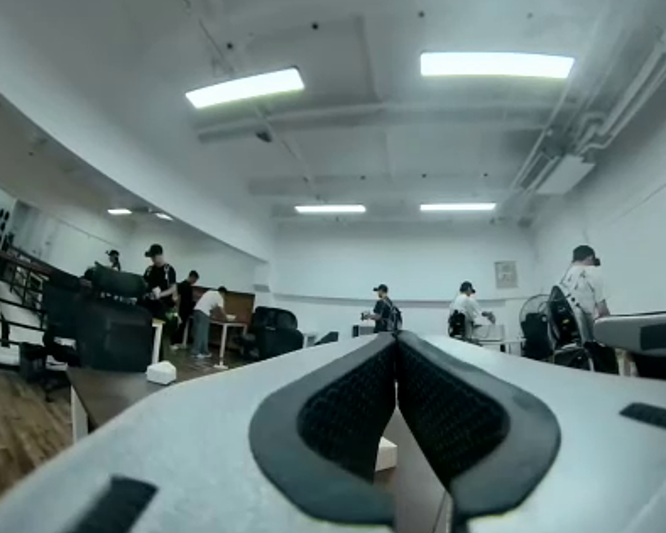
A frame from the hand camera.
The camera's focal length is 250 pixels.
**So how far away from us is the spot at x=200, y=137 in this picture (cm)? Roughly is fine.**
354 cm

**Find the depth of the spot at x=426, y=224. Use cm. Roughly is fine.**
497 cm

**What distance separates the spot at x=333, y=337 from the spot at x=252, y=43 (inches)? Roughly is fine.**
184 in

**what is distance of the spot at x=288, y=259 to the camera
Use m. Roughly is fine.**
5.72 m

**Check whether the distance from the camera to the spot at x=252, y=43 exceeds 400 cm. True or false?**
false

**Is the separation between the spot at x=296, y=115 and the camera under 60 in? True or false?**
false

